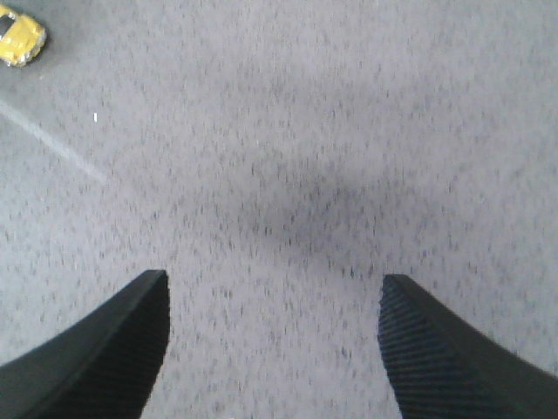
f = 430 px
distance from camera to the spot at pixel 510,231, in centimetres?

27.7 centimeters

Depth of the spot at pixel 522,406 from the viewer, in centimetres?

6.1 centimeters

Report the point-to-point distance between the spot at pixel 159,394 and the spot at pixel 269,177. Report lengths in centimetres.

16.2 centimeters

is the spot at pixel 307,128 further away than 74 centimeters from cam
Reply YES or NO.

NO

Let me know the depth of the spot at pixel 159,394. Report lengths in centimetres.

27.4 centimeters

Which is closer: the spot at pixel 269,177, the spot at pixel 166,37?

The spot at pixel 269,177

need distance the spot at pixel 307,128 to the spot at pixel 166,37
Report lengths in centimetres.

16.0 centimeters

